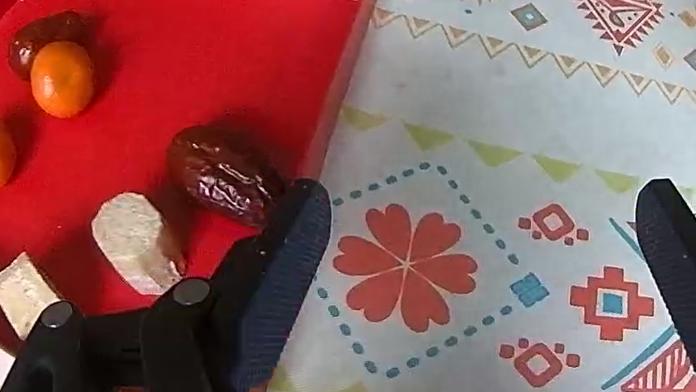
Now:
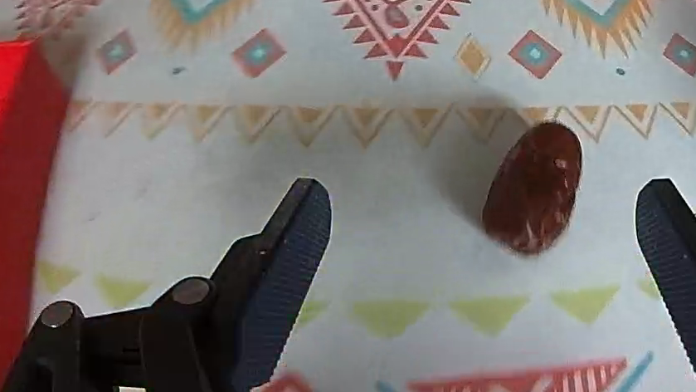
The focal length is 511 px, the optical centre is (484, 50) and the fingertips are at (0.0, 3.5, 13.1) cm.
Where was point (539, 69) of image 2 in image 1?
out of view
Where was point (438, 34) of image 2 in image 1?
[642, 36]
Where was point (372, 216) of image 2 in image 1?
[608, 125]
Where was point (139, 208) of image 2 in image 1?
[445, 87]
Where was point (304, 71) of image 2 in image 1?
[560, 35]
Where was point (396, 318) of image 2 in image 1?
[622, 183]
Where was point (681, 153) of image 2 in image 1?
out of view
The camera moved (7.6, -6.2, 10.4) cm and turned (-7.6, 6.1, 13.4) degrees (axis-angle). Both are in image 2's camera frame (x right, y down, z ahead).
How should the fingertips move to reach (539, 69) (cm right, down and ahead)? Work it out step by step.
Match in image 1: out of view, so can't triangulate
Depth by eye ≈ 20.4 cm
Right of the camera = (x − centre x) × depth / focal length = (539 − 484) × 20.4 / 511 = 2.2 cm
Down from the camera = (y − centre y) × depth / focal length = (69 − 50) × 20.4 / 511 = 0.8 cm
Offset = (right, down, depth) − fingertips = (2.2, 0.8, 20.4) − (0.0, 3.5, 13.1) = (2.2, -2.7, 7.3) cm
If I closed now, would that point be between the fingertips? no
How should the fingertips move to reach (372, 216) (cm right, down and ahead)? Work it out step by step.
Match in image 1: (608, 125)
Lens distortion: too large to triangulate
Depth by eye ≈ 15.6 cm
Right of the camera ≈ -3.6 cm
Down from the camera ≈ 5.4 cm
Offset = (right, down, depth) − fingertips = (-3.6, 5.4, 15.6) − (0.0, 3.5, 13.1) = (-3.6, 1.9, 2.5) cm
If I closed now, would that point be between the fingertips? no
